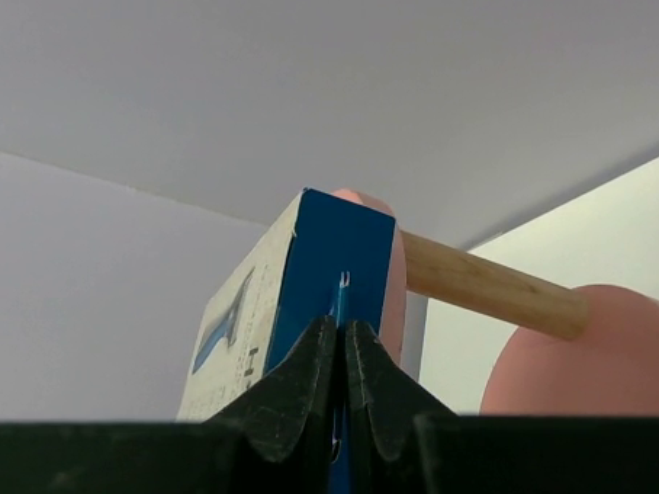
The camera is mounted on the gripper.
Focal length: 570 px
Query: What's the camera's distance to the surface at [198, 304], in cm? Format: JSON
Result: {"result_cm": 84.5}
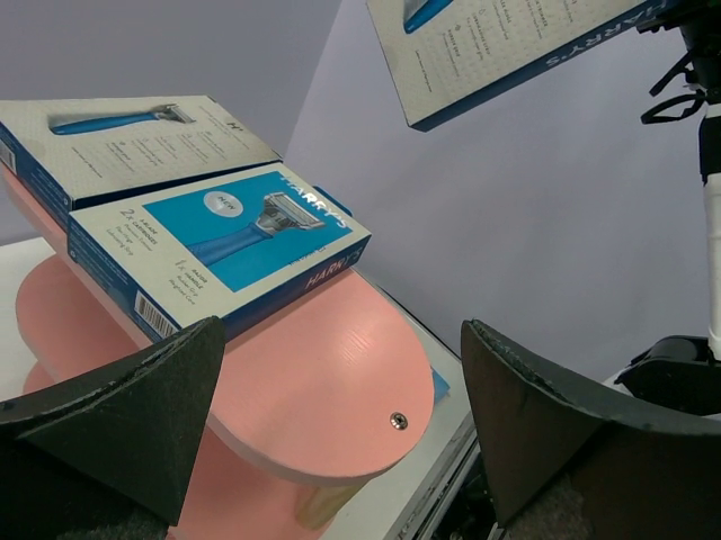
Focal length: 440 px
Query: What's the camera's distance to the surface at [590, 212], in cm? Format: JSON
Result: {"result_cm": 74.5}
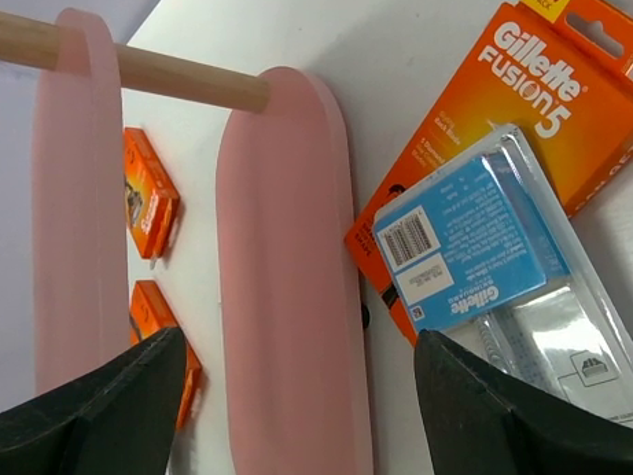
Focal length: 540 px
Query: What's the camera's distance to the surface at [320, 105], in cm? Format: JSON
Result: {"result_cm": 39.9}
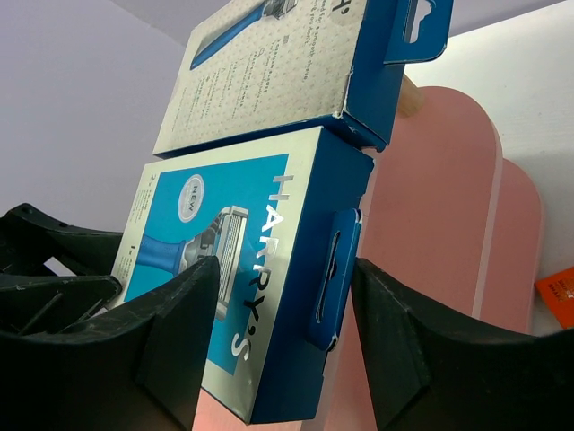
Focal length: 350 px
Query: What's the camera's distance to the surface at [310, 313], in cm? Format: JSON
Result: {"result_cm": 13.3}
